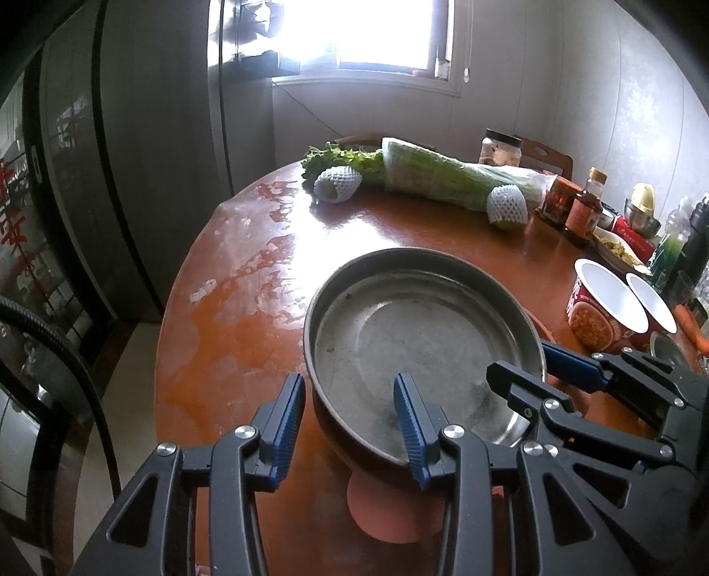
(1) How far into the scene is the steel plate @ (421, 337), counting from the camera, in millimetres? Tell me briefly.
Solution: The camera is 156 millimetres from the steel plate @ (421, 337).
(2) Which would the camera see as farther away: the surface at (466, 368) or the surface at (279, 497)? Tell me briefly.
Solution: The surface at (466, 368) sits farther back.
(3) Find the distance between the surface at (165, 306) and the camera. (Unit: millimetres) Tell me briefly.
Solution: It's about 1043 millimetres away.
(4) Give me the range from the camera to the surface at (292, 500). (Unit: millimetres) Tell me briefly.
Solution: I'd estimate 114 millimetres.
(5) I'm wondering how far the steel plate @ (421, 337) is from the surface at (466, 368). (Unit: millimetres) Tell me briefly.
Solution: Around 33 millimetres, point to point.
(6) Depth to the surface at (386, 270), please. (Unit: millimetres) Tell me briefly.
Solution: Somewhere near 174 millimetres.
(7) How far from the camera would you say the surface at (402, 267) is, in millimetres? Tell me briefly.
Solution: Estimated at 177 millimetres.
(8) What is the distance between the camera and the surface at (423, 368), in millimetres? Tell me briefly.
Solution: Roughly 144 millimetres.
